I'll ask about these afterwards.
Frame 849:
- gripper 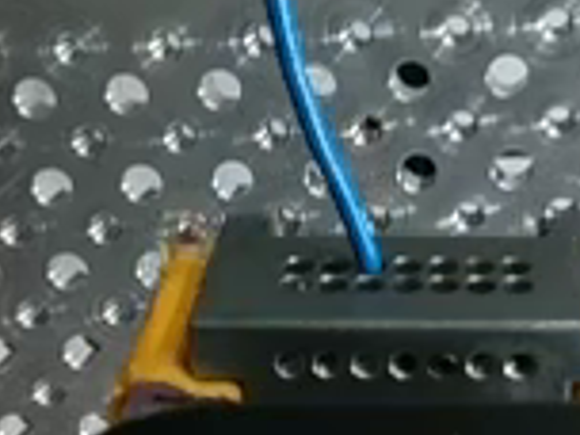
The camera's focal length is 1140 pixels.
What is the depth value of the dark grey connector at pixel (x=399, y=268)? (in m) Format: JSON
{"answer_m": 0.121}

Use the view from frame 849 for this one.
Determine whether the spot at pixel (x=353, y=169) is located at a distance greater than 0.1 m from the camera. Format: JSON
{"answer": true}

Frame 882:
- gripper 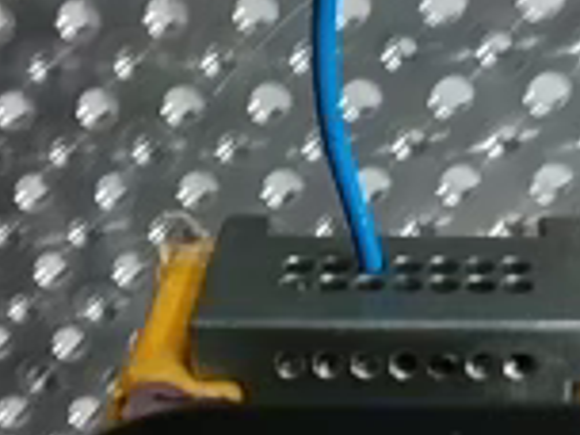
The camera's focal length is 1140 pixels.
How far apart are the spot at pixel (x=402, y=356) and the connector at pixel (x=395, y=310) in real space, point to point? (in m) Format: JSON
{"answer_m": 0.005}

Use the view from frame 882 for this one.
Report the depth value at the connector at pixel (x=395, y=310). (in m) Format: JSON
{"answer_m": 0.114}

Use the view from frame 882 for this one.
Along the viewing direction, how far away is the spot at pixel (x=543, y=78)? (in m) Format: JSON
{"answer_m": 0.231}

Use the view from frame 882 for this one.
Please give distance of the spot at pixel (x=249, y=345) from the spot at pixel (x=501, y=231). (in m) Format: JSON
{"answer_m": 0.138}

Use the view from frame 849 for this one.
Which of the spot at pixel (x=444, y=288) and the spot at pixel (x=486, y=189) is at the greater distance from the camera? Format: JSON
{"answer": "spot at pixel (x=486, y=189)"}

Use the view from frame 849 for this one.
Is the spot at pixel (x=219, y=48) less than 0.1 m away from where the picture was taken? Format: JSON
{"answer": false}

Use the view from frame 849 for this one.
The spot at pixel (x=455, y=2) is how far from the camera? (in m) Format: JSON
{"answer_m": 0.226}

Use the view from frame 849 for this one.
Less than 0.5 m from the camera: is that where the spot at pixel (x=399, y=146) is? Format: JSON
{"answer": true}

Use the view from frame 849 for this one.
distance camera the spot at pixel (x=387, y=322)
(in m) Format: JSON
{"answer_m": 0.112}

